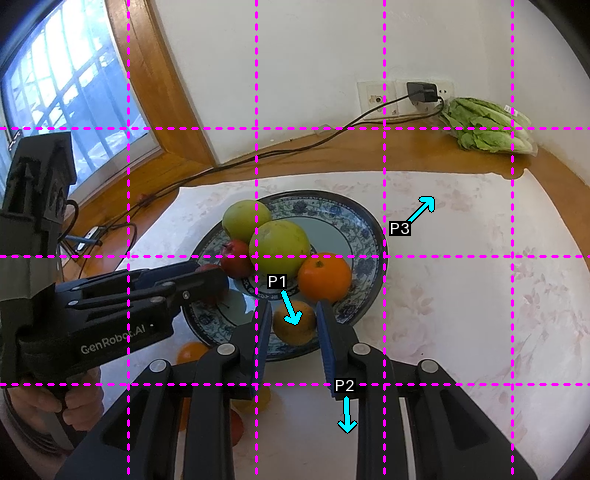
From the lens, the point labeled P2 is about 0.097 m away.
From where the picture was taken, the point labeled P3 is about 0.208 m away.
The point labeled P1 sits 0.117 m from the camera.
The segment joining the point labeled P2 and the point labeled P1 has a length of 0.074 m.
